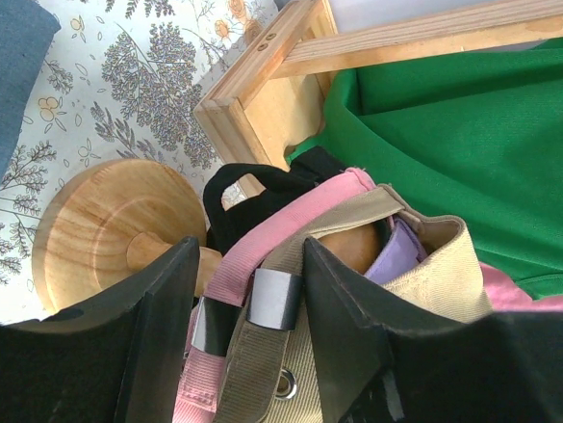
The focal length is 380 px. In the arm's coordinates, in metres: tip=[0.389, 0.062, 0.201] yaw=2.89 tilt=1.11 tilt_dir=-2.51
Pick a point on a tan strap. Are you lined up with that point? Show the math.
Tan strap: pixel (269, 366)
Spot straight below the gripper: (247, 243)
Error right in the picture ≈ -0.018 m (measured in the arm's xy plane; from this camera angle, the point appears right of the landing spot)
Error up in the picture ≈ -0.035 m
Picture right, in the arm's axes = (cos(yaw), sin(yaw)) = (cos(2.89), sin(2.89)) = (-0.969, 0.249)
Picture up, in the arm's axes = (-sin(yaw), cos(yaw)) = (-0.249, -0.969)
Move = error right · picture right + error up · picture up = -0.018 · (-0.969, 0.249) + (-0.035) · (-0.249, -0.969) = (0.026, 0.029) m
Target = tip + move = (0.389, 0.062) + (0.026, 0.029) = (0.415, 0.091) m
Length of the move = √(0.026² + 0.029²) = 0.039 m
Lined up (within 0.02 m)? 0.039 ≥ 0.02, so no
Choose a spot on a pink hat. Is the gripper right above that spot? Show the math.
Pink hat: pixel (279, 225)
Spot straight below the gripper: (247, 243)
Error right in the picture ≈ 0.003 m
Error up in the picture ≈ 0.008 m
Picture right, in the arm's axes = (cos(yaw), sin(yaw)) = (cos(2.89), sin(2.89)) = (-0.969, 0.249)
Picture up, in the arm's axes = (-sin(yaw), cos(yaw)) = (-0.249, -0.969)
Move = error right · picture right + error up · picture up = 0.003 · (-0.969, 0.249) + 0.008 · (-0.249, -0.969) = (-0.005, -0.007) m
Target = tip + move = (0.389, 0.062) + (-0.005, -0.007) = (0.384, 0.055) m
Length of the move = √((-0.005)² + (-0.007)²) = 0.009 m
Lined up (within 0.02 m)? 0.009 < 0.02, so yes
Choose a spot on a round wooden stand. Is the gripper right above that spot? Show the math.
Round wooden stand: pixel (106, 235)
Spot straight below the gripper: (247, 243)
Error right in the picture ≈ 0.033 m (measured in the arm's xy plane; from this camera angle, the point appears left of the landing spot)
Error up in the picture ≈ -0.024 m (measured in the arm's xy plane; from this camera angle, the point appears above the landing spot)
Picture right, in the arm's axes = (cos(yaw), sin(yaw)) = (cos(2.89), sin(2.89)) = (-0.969, 0.249)
Picture up, in the arm's axes = (-sin(yaw), cos(yaw)) = (-0.249, -0.969)
Move = error right · picture right + error up · picture up = 0.033 · (-0.969, 0.249) + (-0.024) · (-0.249, -0.969) = (-0.026, 0.031) m
Target = tip + move = (0.389, 0.062) + (-0.026, 0.031) = (0.363, 0.093) m
Length of the move = √((-0.026)² + 0.031²) = 0.040 m
Lined up (within 0.02 m)? 0.040 ≥ 0.02, so no
